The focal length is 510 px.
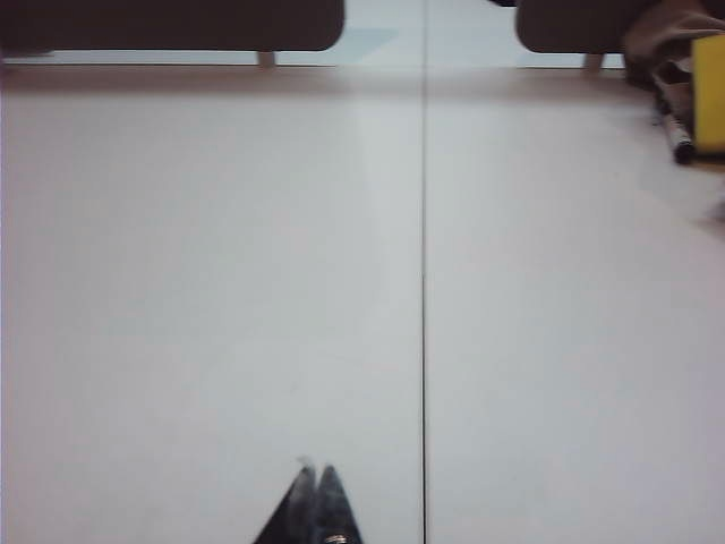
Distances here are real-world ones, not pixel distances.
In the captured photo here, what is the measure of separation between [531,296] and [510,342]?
45 millimetres

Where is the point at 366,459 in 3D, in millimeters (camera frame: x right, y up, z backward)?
(-1, -83, -226)

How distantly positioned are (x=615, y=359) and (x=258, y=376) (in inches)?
7.31

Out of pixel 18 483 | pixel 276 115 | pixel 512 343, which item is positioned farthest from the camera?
pixel 276 115

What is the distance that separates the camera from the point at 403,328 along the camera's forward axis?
292 mm

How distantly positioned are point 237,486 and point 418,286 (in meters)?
0.158

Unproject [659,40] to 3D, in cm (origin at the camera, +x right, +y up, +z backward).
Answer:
(29.4, 23.3, -52.2)

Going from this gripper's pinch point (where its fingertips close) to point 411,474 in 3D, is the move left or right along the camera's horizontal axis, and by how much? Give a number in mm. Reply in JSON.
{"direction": "right", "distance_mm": 27}

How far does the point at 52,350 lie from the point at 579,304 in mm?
298

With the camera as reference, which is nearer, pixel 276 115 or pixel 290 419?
pixel 290 419

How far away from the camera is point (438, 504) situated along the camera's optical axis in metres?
0.210

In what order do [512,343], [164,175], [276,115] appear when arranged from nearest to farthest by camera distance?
[512,343], [164,175], [276,115]

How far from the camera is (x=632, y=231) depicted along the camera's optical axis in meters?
0.366

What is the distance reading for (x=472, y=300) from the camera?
0.309 meters

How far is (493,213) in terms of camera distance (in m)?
0.388

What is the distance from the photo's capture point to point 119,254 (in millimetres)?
352

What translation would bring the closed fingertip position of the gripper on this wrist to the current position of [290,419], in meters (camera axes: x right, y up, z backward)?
(-0.028, -0.033, -0.147)

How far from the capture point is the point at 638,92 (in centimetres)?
59.1

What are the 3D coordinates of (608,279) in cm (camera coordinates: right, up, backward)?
(15.0, -0.6, -32.4)

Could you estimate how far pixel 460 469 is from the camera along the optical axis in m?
0.222

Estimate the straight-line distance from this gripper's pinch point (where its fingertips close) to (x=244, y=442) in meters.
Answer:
0.152

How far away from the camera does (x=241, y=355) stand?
27.6 cm

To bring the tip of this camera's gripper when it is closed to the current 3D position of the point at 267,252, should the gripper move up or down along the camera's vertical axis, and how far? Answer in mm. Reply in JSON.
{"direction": "up", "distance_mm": 50}

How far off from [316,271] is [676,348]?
0.211 metres

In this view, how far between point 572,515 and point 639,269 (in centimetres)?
18.5

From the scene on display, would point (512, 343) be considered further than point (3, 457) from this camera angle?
Yes

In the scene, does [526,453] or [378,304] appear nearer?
[526,453]
